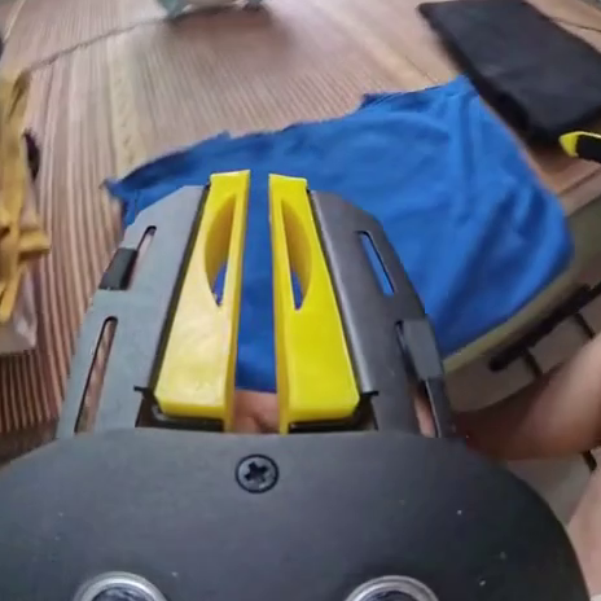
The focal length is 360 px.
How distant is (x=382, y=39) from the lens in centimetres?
52.7

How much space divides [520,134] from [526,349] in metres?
0.61

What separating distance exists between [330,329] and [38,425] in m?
0.37

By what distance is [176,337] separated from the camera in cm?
7.7

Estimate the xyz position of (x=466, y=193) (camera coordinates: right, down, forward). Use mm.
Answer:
(204, -119, 404)

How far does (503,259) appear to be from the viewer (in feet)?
1.23

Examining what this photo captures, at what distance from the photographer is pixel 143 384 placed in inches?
2.68

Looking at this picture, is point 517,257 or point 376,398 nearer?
point 376,398

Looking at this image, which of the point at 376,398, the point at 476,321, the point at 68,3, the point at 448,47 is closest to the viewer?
the point at 376,398

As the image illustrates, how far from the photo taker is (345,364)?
78 mm

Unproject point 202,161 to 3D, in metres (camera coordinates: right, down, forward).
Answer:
(-0.120, -0.167, 0.411)

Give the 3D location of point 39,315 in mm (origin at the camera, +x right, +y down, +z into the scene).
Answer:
(-277, 32, 336)

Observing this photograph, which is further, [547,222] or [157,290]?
[547,222]

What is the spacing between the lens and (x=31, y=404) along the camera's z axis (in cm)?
31.2

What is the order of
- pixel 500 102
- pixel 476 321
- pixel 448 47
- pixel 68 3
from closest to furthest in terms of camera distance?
pixel 476 321, pixel 500 102, pixel 448 47, pixel 68 3

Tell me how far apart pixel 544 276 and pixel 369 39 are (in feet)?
1.60

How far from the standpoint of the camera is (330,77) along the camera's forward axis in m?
0.48

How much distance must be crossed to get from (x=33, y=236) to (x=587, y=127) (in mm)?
744

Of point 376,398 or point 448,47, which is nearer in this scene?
point 376,398

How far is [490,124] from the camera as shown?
0.42 metres

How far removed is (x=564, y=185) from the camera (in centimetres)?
41.1

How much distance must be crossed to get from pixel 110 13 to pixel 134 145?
1.729 feet

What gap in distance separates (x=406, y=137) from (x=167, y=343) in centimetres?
45.5
